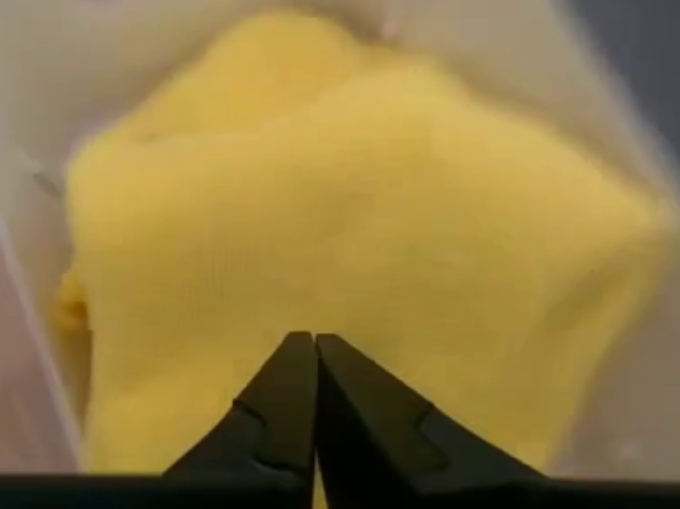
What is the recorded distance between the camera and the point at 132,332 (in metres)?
0.12

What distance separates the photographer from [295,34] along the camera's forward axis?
16.7 centimetres

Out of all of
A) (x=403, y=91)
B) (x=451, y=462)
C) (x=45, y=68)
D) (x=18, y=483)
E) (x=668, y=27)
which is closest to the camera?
(x=18, y=483)

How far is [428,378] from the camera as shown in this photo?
0.437 ft

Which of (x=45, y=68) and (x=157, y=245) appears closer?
(x=157, y=245)

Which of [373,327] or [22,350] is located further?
[22,350]

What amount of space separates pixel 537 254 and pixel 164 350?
8.5cm

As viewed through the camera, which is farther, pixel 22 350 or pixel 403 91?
pixel 22 350

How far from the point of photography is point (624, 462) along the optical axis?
0.626 feet

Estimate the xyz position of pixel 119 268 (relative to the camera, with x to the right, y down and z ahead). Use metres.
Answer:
(-0.049, 0.003, 0.123)

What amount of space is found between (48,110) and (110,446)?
13.2 centimetres

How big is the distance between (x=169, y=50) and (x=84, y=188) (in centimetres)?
9.8

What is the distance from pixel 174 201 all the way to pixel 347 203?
3.9 cm

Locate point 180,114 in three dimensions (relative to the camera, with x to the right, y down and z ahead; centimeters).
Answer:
(-4.3, -3.8, 15.1)

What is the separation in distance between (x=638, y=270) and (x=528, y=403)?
39 millimetres

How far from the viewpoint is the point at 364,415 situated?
2.90 inches

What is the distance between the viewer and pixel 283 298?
0.13 meters

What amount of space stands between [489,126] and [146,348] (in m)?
0.09

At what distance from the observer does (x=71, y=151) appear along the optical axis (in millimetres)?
193

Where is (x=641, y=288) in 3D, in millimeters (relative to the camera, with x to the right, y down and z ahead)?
(69, 8, 142)

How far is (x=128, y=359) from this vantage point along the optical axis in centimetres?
12.3

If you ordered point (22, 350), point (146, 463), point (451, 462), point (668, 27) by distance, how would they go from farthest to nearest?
point (668, 27), point (22, 350), point (146, 463), point (451, 462)

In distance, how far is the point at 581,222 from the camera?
0.13m
